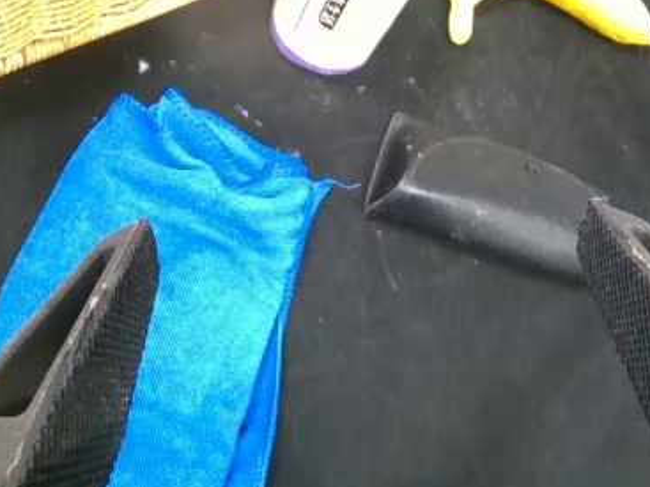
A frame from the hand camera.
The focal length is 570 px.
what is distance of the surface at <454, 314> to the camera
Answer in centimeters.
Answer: Looks like 31.9 centimeters.
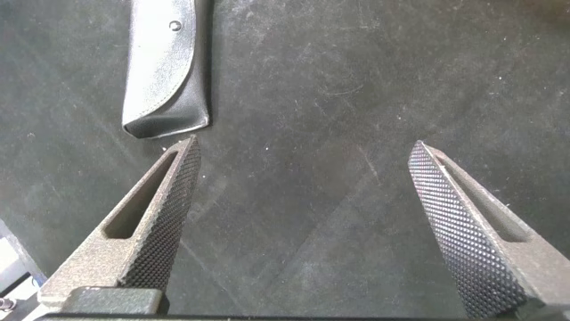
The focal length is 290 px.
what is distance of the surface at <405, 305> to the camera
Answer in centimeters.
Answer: Looks like 20.4 centimeters.
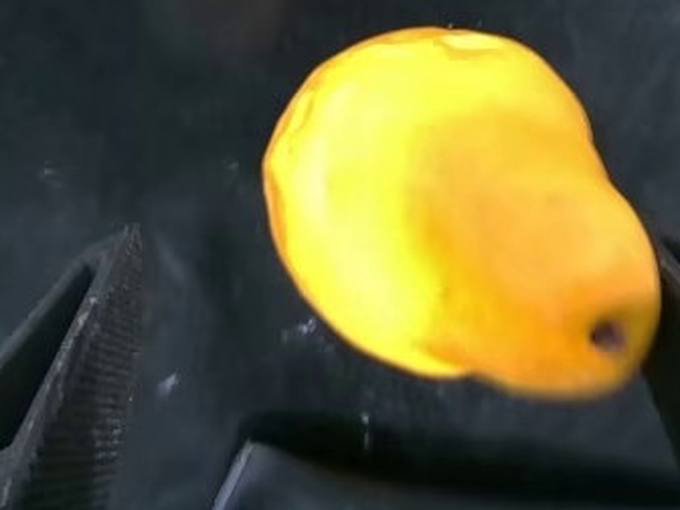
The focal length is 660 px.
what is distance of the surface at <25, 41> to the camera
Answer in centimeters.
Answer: Looks like 13.8 centimeters.
